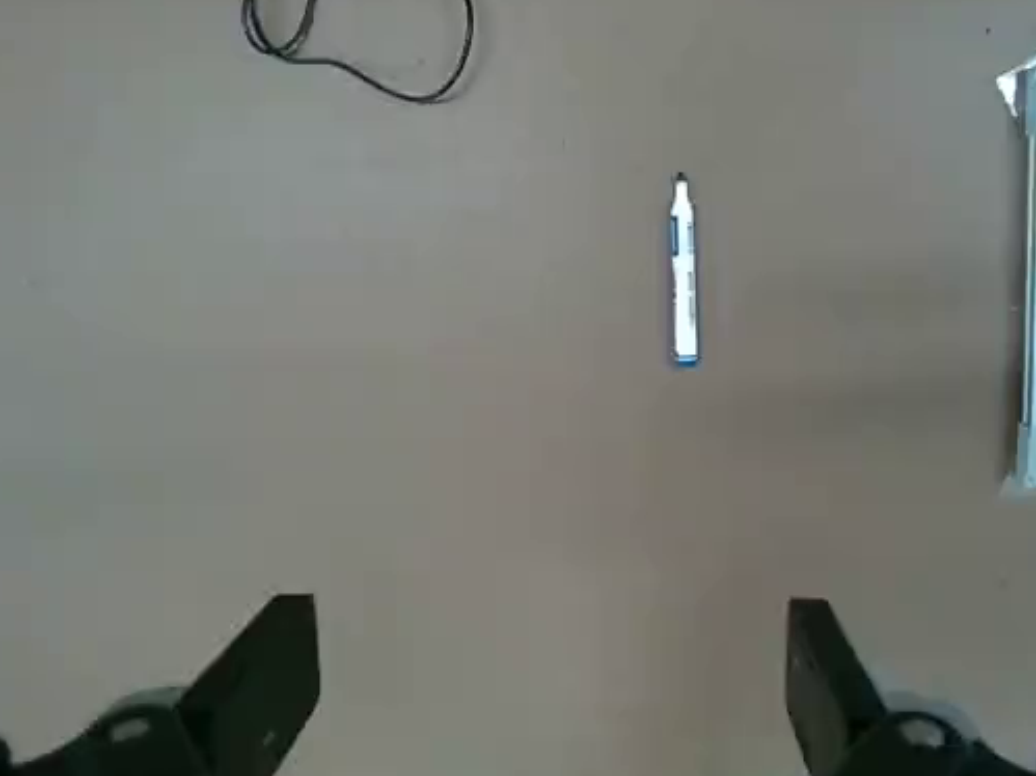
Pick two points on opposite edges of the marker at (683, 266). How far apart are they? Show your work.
Actual span ≈ 13.5 cm
Opposite edges: (681, 175), (686, 366)
Span in pixels = √((686 − 681)² + (366 − 175)²) = 191 px
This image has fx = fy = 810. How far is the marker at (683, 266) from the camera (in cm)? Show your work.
Depth = focal length × actual span / span in pixels = 810 × 13.5 / 191 = 57.3 cm
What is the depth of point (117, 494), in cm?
62.7
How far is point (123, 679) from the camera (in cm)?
65.3
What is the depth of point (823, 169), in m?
0.561
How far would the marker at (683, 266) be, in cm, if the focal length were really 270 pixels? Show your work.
Depth = focal length × actual span / span in pixels = 270 × 13.5 / 191 = 19.1 cm
